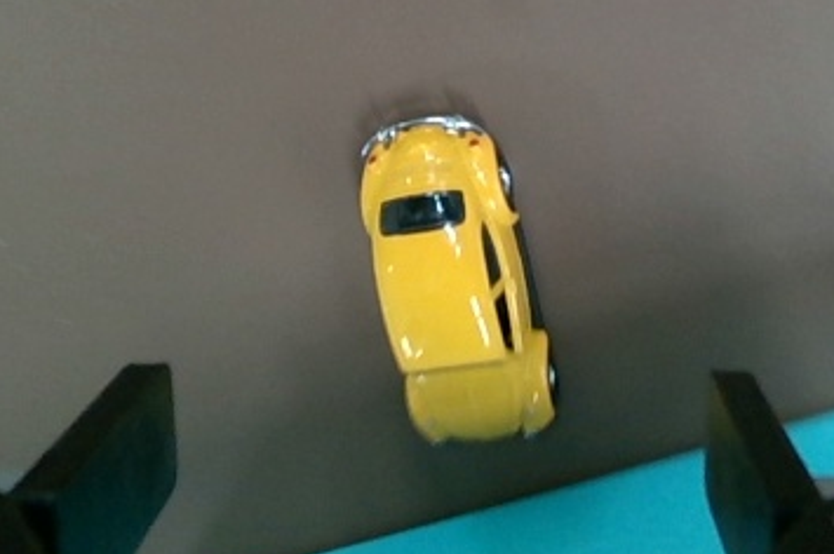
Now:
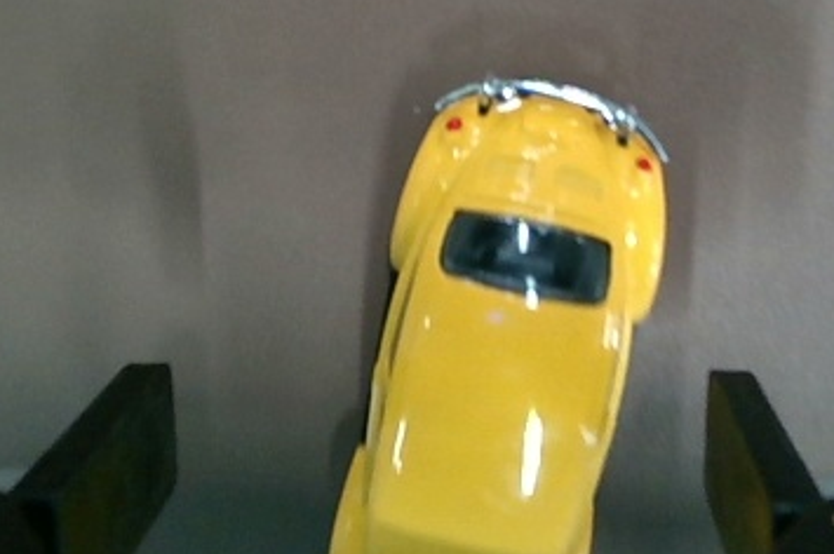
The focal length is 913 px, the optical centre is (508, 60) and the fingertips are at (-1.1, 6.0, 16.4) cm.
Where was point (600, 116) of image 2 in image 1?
[445, 127]
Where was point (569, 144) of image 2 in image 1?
[432, 147]
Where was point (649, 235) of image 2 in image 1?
[490, 178]
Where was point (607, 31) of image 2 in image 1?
[440, 81]
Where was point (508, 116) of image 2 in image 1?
[398, 144]
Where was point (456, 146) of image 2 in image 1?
[376, 170]
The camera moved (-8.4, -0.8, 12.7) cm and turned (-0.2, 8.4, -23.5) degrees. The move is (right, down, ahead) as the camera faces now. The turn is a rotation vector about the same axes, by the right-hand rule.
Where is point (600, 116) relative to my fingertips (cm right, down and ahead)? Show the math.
Match in image 1: (445, 127)
Lens distortion: small
Without the rotation = (445, 127) rotated by (0.2, -8.4, 23.5) degrees = (290, 66)
Parallax in x = 290 − 600 = -310 px
Pixels from centre = 290 − 508 = -218 px
Depth = (focal length × move right − pixels from centre × move ahead) ÷ parallax = (913 × (-8.4) − (-218) × 12.7) ÷ (-310) = (-7669.2 − (-2768.6)) ÷ (-310) = -4900.6 ÷ (-310) = 15.8 cm
Right of the camera = (x − centre x) × depth ÷ focal length = (600 − 508) × 15.8 ÷ 913 = 1.6 cm
Down from the camera = (y − centre y) × depth ÷ focal length = (116 − 60) × 15.8 ÷ 913 = 1.0 cm
Offset = (right, down, depth) − fingertips = (1.6, 1.0, 15.8) − (-1.1, 6.0, 16.4) = (2.7, -5.0, -0.6) cm
Between the fingers? no
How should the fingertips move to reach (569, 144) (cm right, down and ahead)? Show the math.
Match in image 1: (432, 147)
Lens distortion: small
Without the rotation = (432, 147) rotated by (0.2, -8.4, 23.5) degrees = (270, 80)
Parallax in x = 270 − 569 = -299 px
Pixels from centre = 270 − 508 = -238 px
Depth = (focal length × move right − pixels from centre × move ahead) ÷ parallax = (913 × (-8.4) − (-238) × 12.7) ÷ (-299) = (-7669.2 − (-3022.6)) ÷ (-299) = -4646.6 ÷ (-299) = 15.5 cm
Right of the camera = (x − centre x) × depth ÷ focal length = (569 − 508) × 15.5 ÷ 913 = 1.0 cm
Down from the camera = (y − centre y) × depth ÷ focal length = (144 − 60) × 15.5 ÷ 913 = 1.4 cm
Offset = (right, down, depth) − fingertips = (1.0, 1.4, 15.5) − (-1.1, 6.0, 16.4) = (2.1, -4.6, -0.9) cm
Between the fingers? no
